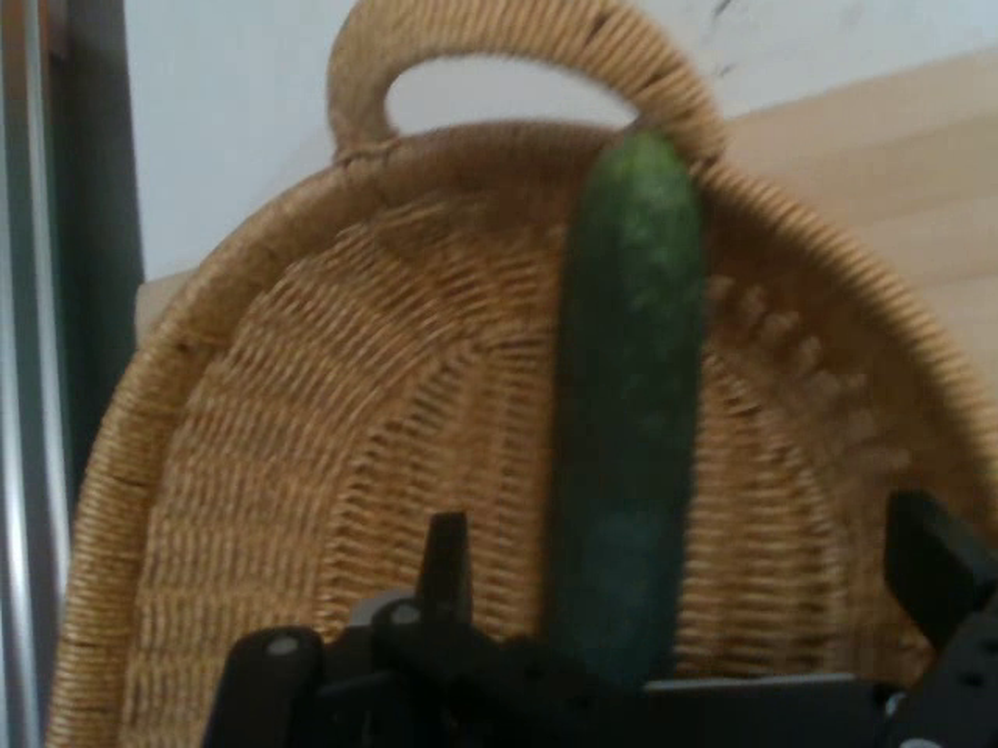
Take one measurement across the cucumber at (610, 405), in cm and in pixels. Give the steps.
Real size ≈ 3.5 cm
Edges: (557, 402), (695, 410)
Size in pixels = √((695 − 557)² + (410 − 402)²) = 138 px
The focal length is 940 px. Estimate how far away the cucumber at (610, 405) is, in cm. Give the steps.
Depth = focal length × real size ÷ size in pixels = 940 × 3.5 ÷ 138 = 23.8 cm
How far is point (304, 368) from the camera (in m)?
0.32
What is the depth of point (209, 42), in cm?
39.7
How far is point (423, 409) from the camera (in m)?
0.33
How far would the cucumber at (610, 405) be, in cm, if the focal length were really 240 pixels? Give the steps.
Depth = focal length × real size ÷ size in pixels = 240 × 3.5 ÷ 138 = 6.1 cm
